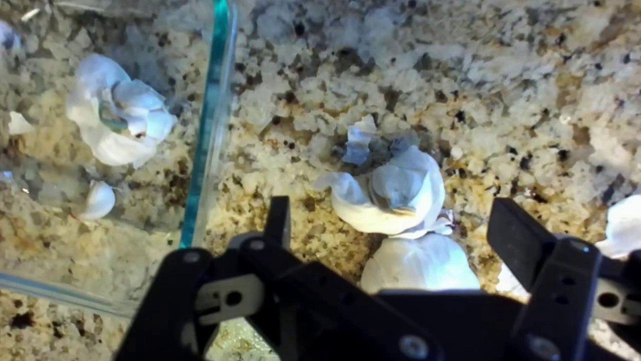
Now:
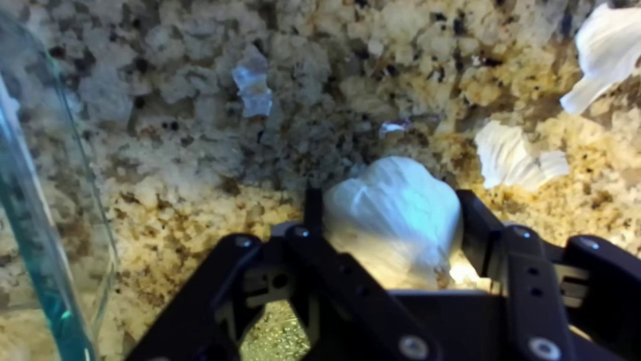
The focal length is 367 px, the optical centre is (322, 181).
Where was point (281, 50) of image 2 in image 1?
[389, 126]
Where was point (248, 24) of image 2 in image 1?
[374, 100]
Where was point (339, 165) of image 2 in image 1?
hidden
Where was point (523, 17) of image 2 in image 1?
[575, 176]
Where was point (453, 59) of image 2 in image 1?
[510, 184]
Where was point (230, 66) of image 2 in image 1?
[349, 123]
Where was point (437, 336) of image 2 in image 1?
on the gripper
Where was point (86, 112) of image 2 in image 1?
[238, 112]
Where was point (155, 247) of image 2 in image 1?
[237, 222]
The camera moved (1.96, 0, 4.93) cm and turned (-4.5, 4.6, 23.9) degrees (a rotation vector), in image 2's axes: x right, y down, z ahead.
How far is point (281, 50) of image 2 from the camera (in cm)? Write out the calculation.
Same point in image 1: (389, 126)
Lens distortion: small
Without the rotation = (389, 126) rotated by (4.5, -4.6, -23.9) degrees = (327, 81)
Disparity in x = 327 - 281 = 46 px
Pixels from centre = 327 - 322 = 5 px
Depth = (focal length * move right - pixels from centre * move ahead) / disparity = (367 * 1.96 - 5 * 4.93) / 46 = (719.32 - 24.65) / 46 = 694.67 / 46 = 15.1 cm
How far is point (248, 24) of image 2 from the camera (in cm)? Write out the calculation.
Same point in image 1: (374, 100)
Lens distortion: small
Without the rotation = (374, 100) rotated by (4.5, -4.6, -23.9) degrees = (302, 62)
Disparity in x = 302 - 248 = 54 px
Pixels from centre = 302 - 322 = -20 px
Depth = (focal length * move right - pixels from centre * move ahead) / disparity = (367 * 1.96 - (-20) * 4.93) / 54 = (719.32 - (-98.6)) / 54 = 817.92 / 54 = 15.1 cm
